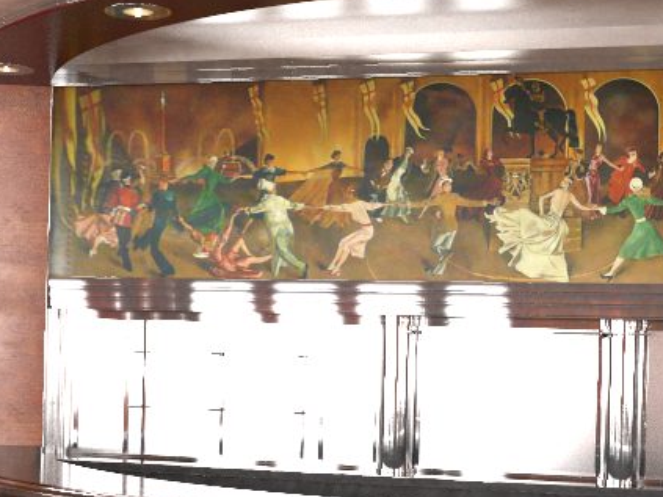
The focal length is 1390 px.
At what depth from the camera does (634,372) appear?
8826 mm

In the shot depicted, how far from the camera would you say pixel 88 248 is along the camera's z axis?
9.53 meters

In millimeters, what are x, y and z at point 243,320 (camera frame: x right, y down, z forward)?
(-601, 493, 9491)

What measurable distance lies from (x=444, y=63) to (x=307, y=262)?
1543mm

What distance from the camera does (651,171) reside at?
888 cm

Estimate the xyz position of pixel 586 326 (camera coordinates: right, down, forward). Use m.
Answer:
(1.62, 0.51, 9.07)

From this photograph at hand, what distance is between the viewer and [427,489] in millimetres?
8747

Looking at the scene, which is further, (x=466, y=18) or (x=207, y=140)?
(x=207, y=140)

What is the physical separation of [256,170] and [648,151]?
249 centimetres

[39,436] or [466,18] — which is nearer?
[466,18]

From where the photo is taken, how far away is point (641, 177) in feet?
29.2

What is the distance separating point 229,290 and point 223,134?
106 centimetres

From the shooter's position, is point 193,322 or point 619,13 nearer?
point 619,13

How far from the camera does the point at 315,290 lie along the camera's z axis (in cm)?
918

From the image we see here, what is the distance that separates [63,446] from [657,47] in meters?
4.74

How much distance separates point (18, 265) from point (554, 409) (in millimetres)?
3731

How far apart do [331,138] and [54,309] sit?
2282 mm

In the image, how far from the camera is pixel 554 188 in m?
8.98

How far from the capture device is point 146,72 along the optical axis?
9476mm

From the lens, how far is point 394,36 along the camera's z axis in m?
9.18

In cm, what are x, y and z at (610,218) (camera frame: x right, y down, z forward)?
(172, -18, 890)
